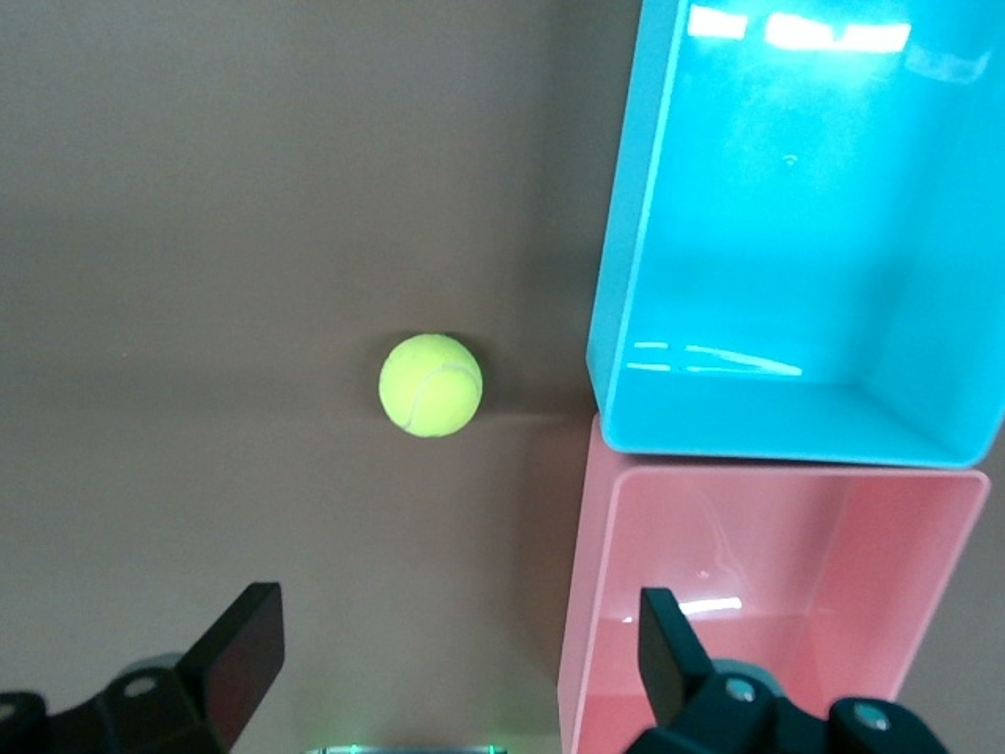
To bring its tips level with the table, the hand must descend 26.7 cm.
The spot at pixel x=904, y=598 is 8.3 cm above the table.
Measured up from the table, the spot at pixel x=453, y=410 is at 5.5 cm.
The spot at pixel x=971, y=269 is 4.6 cm above the table.
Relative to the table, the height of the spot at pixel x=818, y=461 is 9.0 cm.
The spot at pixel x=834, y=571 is 1.6 cm above the table.
